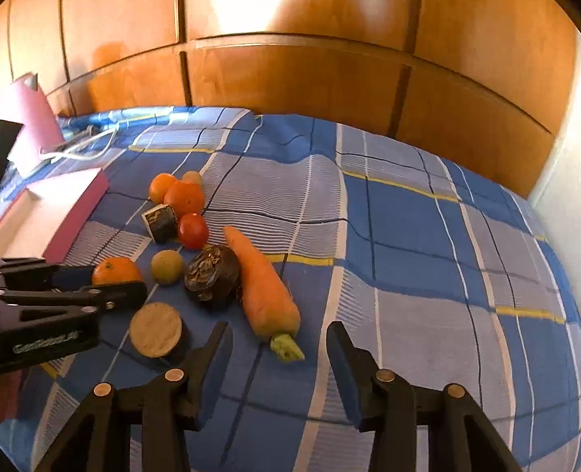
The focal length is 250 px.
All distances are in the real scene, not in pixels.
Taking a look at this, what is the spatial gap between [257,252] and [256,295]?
1.58 inches

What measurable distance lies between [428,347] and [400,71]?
403 millimetres

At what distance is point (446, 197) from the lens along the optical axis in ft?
0.935

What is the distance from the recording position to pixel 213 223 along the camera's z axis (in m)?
0.225

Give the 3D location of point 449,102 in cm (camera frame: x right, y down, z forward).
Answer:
(27.7, -24.0, 32.9)

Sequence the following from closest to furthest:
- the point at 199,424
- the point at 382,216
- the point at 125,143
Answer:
the point at 199,424
the point at 382,216
the point at 125,143

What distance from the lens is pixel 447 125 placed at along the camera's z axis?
0.358 m

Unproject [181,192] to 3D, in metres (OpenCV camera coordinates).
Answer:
(-0.097, -0.040, 0.208)

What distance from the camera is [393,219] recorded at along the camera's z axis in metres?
0.246

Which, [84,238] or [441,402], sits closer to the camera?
[441,402]

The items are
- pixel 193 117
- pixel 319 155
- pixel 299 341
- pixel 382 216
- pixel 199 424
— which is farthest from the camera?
pixel 193 117

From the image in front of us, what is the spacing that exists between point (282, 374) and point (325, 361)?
0.027m

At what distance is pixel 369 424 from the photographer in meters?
0.060

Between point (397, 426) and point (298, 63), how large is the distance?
0.456m

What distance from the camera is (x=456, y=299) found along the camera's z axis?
180 millimetres

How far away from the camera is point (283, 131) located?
349 millimetres

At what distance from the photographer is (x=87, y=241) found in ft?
0.640

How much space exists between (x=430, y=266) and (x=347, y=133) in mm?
242

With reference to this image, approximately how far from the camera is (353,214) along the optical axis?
23.9 centimetres

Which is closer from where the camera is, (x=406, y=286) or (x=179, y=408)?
(x=179, y=408)

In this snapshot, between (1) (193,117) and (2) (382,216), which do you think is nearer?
(2) (382,216)

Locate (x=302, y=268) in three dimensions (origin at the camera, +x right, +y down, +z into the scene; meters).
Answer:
(0.009, 0.024, 0.185)

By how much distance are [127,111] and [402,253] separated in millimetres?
587
